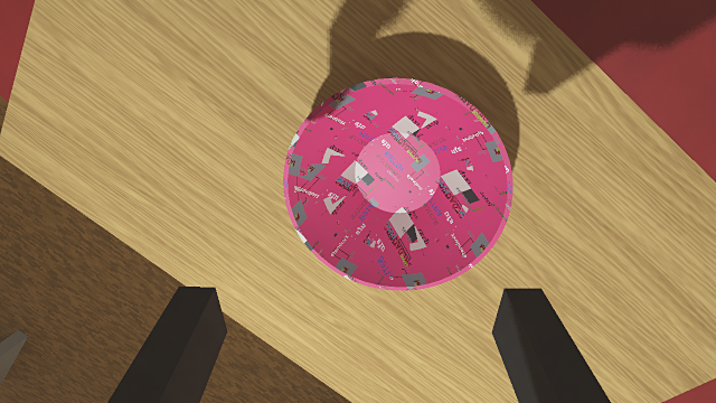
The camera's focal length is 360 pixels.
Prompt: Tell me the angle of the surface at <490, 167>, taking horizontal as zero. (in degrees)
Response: 52

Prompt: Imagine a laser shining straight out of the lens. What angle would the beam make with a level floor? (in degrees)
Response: 64

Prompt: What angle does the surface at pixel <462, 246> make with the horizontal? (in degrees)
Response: 51

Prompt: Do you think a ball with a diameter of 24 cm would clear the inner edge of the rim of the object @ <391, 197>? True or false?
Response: False.

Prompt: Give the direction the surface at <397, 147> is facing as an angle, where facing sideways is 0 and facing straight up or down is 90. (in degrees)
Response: 90

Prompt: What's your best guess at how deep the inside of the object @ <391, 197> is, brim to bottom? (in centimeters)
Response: 4

